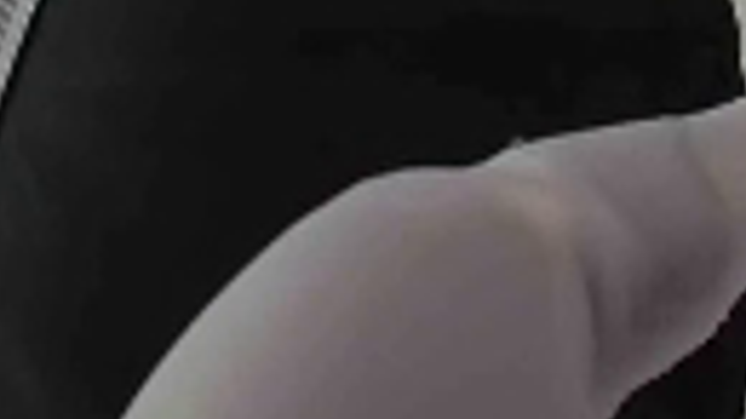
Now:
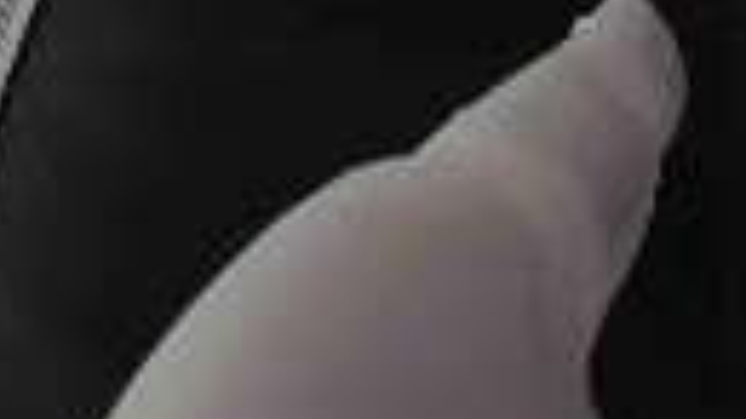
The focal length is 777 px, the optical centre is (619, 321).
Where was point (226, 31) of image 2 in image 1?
[217, 65]
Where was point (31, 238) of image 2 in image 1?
[20, 267]
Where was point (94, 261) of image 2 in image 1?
[85, 293]
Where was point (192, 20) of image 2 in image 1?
[183, 52]
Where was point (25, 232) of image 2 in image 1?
[15, 261]
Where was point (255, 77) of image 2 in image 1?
[246, 113]
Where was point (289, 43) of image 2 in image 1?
[281, 80]
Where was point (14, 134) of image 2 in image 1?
[3, 160]
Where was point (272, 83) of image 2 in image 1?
[264, 120]
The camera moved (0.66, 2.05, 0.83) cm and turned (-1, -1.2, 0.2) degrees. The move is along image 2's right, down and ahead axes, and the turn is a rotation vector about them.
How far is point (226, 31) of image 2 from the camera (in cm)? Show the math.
Match in image 1: (217, 65)
Lens distortion: too large to triangulate
Depth by eye ~ 87.9 cm
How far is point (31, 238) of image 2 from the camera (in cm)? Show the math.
Match in image 1: (20, 267)
Lens distortion: too large to triangulate
Depth by eye ~ 93.4 cm
